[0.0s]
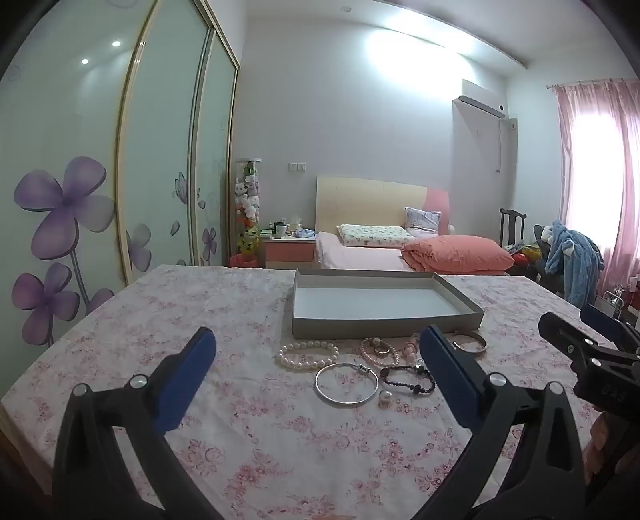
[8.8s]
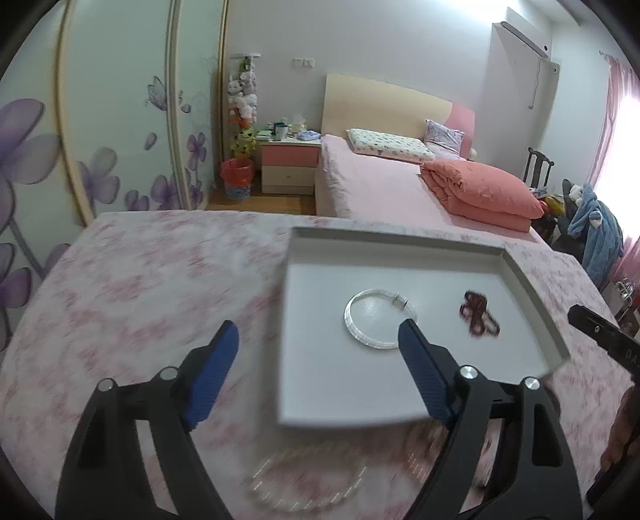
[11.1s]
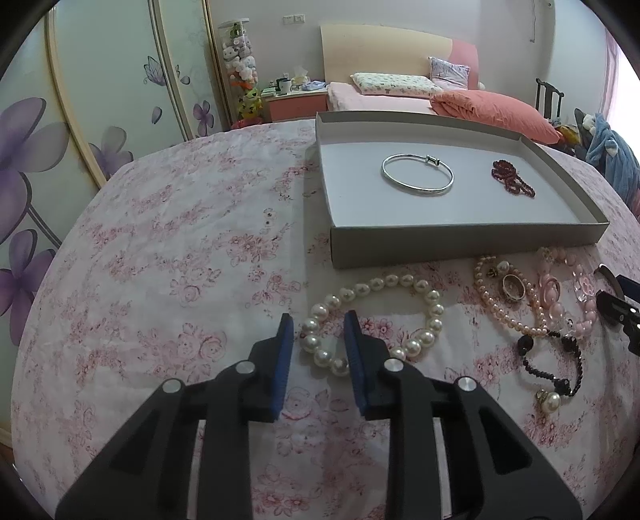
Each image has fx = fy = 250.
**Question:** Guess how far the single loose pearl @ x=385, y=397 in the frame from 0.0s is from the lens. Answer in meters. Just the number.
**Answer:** 0.23

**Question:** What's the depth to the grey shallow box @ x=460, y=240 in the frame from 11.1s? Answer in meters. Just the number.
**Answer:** 0.13

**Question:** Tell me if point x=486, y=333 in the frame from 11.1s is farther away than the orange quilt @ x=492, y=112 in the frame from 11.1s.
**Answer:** no

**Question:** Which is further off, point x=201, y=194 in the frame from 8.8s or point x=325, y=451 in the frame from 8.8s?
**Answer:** point x=201, y=194 in the frame from 8.8s

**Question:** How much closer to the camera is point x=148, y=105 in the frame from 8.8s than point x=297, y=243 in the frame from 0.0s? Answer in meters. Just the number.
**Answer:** 1.38

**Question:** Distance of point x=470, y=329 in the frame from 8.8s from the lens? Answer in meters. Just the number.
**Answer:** 0.23

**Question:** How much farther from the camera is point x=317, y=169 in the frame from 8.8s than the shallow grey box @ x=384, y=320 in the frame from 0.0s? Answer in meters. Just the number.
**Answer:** 1.43

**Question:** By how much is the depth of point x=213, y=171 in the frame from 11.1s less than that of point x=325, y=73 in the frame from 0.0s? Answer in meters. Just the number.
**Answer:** 1.78

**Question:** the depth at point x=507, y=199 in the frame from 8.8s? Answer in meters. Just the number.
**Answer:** 1.01

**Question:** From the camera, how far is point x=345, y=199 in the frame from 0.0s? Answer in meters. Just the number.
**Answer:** 2.37

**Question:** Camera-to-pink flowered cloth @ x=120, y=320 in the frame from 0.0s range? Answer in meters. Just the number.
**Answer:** 0.31

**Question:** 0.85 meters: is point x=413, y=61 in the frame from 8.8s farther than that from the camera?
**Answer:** yes

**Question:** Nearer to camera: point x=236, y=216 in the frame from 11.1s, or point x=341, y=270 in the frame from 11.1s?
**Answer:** point x=341, y=270 in the frame from 11.1s

